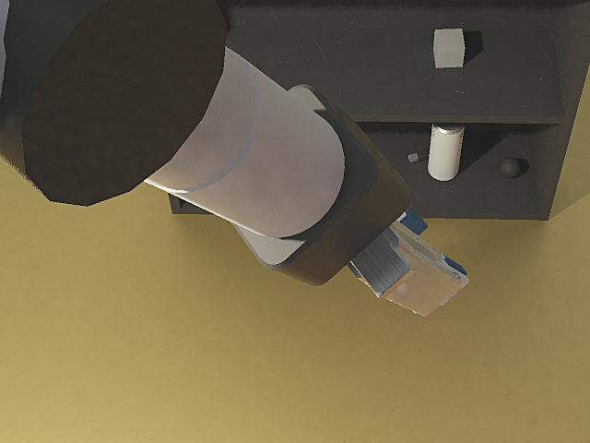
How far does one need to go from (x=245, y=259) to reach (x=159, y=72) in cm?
158.0

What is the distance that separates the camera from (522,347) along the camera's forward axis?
5.653 feet

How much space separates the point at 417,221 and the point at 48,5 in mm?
318

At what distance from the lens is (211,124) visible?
1.012 ft

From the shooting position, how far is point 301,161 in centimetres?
35.7

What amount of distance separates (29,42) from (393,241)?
21.5 cm

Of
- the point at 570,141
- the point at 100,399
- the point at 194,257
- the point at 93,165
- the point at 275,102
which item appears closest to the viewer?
the point at 93,165

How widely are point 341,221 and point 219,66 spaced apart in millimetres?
121

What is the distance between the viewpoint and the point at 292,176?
13.97 inches

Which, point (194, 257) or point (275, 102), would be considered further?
point (194, 257)

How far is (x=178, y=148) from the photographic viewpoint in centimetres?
28.9

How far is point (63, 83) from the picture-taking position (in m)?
0.241

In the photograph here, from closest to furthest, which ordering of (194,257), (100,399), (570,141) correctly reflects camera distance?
(100,399)
(194,257)
(570,141)

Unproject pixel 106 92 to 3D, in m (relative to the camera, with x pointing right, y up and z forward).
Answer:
(-0.044, 0.030, 0.253)

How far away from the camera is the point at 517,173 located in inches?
74.05

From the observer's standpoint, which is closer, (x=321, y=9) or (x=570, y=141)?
(x=321, y=9)

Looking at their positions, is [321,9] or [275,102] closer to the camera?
[275,102]

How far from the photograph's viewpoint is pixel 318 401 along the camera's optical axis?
1681 millimetres

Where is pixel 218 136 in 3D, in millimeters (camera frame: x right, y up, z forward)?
(-22, 25, 313)

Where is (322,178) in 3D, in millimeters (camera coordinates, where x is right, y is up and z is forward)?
(9, 15, 371)

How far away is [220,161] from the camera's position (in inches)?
12.69

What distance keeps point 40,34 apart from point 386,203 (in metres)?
0.190

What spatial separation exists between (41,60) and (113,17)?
0.062 ft
